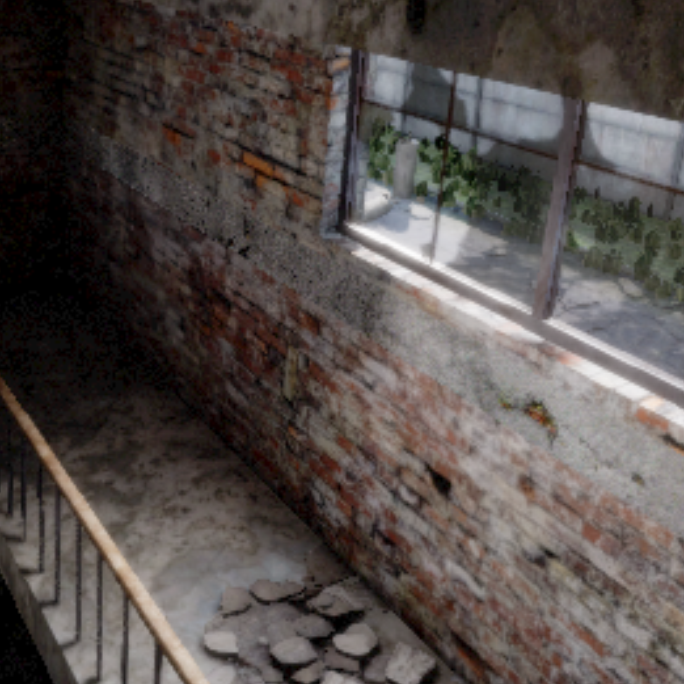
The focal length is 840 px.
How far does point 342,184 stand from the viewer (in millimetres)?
4508

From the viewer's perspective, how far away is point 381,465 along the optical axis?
466cm

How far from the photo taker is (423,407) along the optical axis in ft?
14.1

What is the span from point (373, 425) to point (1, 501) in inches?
91.7

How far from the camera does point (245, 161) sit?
16.3 ft

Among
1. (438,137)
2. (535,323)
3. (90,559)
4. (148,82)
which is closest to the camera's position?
(535,323)

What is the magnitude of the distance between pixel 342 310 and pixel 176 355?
2.06 meters

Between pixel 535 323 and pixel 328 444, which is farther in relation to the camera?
pixel 328 444

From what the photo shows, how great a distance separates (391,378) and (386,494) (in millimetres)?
643

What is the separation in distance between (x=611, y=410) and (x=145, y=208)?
381cm

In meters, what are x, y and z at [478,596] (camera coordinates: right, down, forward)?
(0.57, 1.10, 4.34)

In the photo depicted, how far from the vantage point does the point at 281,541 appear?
521 cm

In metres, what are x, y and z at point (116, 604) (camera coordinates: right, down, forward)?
(-1.20, 1.32, 4.61)

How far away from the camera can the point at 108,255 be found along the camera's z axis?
22.5ft

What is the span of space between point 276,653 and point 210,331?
2.11m

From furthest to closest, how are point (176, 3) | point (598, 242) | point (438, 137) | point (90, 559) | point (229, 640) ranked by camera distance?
1. point (438, 137)
2. point (598, 242)
3. point (90, 559)
4. point (229, 640)
5. point (176, 3)

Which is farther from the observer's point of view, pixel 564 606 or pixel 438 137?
pixel 438 137

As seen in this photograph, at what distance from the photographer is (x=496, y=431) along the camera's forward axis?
13.0 ft

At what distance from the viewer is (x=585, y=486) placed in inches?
145

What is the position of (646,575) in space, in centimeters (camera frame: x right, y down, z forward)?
(107, 80, 359)

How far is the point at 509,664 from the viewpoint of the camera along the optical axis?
4296 millimetres

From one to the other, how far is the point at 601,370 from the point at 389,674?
6.13ft

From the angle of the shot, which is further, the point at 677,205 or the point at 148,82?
the point at 677,205
